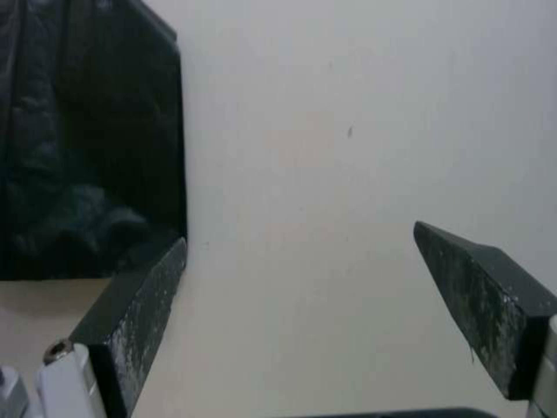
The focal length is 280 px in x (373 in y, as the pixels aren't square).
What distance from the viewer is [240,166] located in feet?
1.502

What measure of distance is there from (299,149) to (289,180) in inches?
1.57

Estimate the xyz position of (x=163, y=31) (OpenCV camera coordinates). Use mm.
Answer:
(-164, -192, 406)

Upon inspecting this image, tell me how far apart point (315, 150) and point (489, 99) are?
29.4 centimetres

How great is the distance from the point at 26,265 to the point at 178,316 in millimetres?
215

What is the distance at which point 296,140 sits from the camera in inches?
17.99

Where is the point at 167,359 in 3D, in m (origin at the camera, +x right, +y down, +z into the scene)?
(-0.189, 0.192, 0.485)

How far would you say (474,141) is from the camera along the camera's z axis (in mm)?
467

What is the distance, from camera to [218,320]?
0.481m

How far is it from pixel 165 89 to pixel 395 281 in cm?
43.6

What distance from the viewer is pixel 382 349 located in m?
0.494

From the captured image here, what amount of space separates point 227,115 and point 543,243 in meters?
0.562

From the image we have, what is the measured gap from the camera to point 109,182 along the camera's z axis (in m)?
0.414

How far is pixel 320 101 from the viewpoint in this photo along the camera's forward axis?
45.2 centimetres

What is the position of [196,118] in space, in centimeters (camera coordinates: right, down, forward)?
(-12.9, -10.8, 44.9)

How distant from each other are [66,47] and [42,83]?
0.166 feet

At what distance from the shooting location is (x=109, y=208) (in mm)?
414

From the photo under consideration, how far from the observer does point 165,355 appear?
1.588 ft
